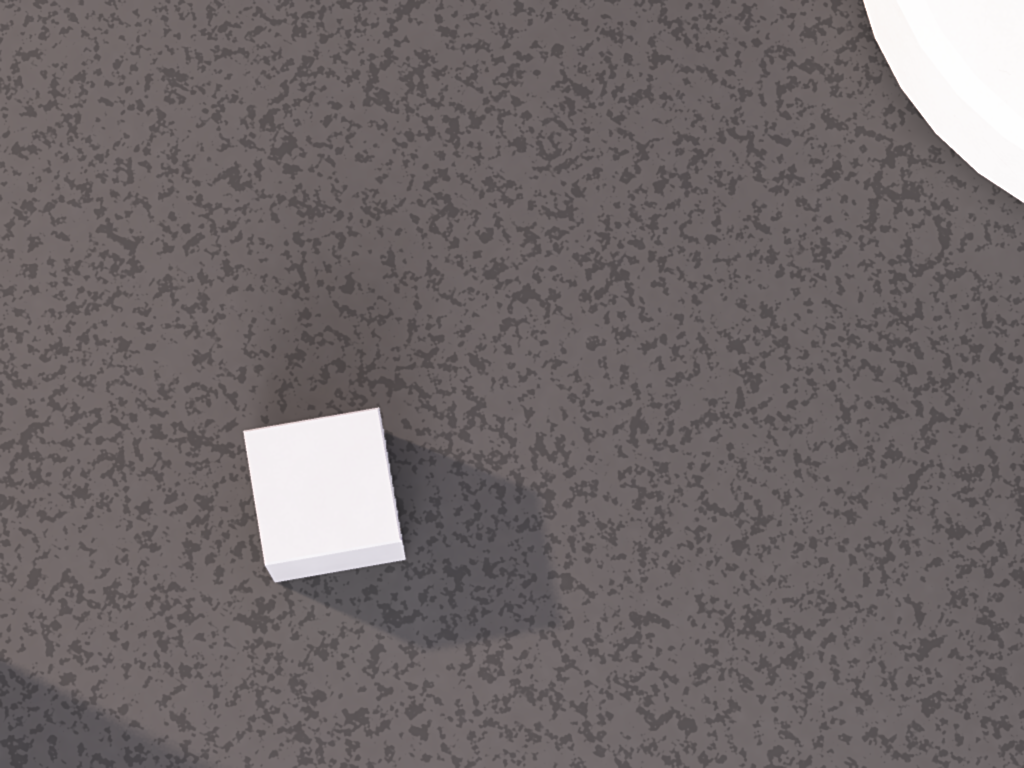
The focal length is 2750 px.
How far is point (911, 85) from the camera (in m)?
0.575
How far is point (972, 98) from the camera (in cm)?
55.2
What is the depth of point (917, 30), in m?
0.555
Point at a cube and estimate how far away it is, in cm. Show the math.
Pixel: (324, 495)
Edges: (256, 507), (392, 483)
Apparent span = √((392 − 256)² + (507 − 483)²) = 138 px
Real span ≈ 2.7 cm
Distance from the camera = focal length × real span ÷ apparent span = 2750 × 2.7 ÷ 138 = 53.8 cm
